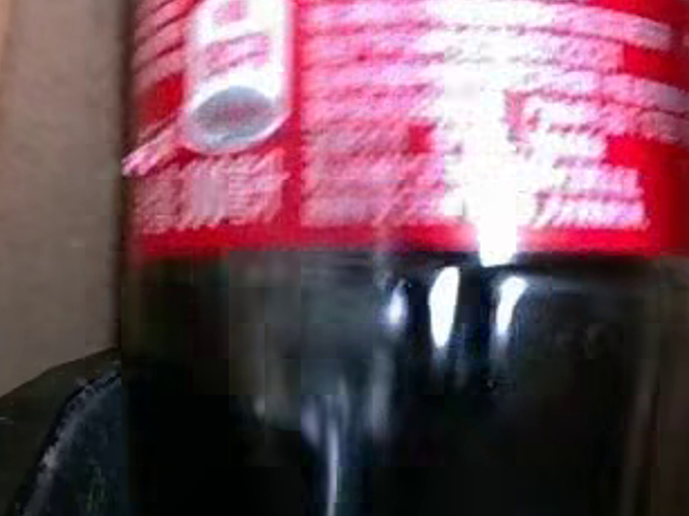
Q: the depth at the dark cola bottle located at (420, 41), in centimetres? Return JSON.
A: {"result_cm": 7.4}
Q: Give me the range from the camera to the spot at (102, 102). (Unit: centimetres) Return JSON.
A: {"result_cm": 10.1}
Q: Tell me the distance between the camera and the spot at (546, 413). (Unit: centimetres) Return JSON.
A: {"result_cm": 7.2}
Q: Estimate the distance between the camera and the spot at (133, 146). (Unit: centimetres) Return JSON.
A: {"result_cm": 9.4}
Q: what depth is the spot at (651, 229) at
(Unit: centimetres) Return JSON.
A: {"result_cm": 7.8}
